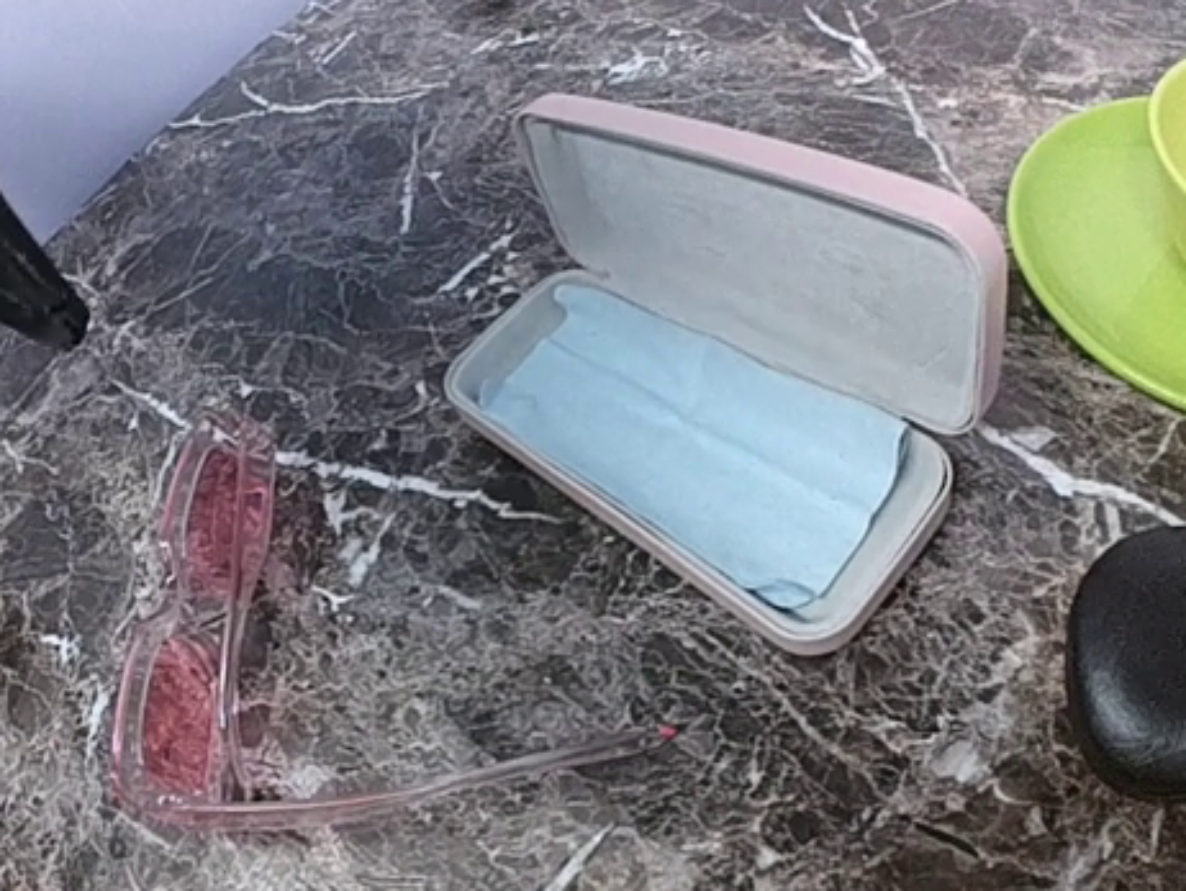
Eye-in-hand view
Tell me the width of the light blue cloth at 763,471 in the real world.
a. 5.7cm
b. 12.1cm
a.
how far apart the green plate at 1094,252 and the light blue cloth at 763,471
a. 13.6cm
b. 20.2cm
a.
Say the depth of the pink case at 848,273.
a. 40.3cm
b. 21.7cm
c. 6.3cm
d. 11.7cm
b.
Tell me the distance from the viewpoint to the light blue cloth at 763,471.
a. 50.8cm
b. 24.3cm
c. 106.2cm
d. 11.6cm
b.
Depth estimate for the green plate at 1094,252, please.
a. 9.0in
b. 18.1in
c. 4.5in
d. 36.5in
a.
